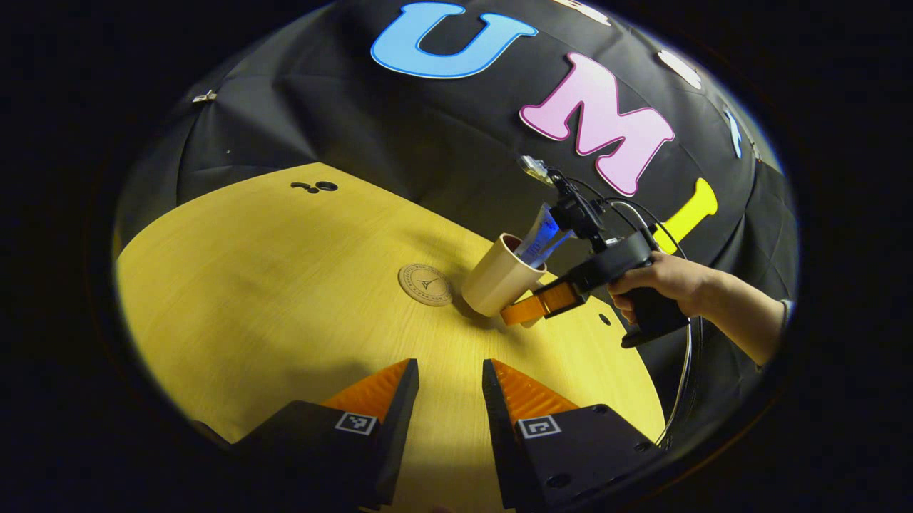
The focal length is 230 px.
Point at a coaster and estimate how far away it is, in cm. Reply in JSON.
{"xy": [423, 280], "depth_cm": 34.0}
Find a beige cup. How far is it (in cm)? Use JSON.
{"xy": [502, 276], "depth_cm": 27.5}
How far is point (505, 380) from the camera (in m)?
0.115
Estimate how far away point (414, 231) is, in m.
0.454
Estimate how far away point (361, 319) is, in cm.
23.1
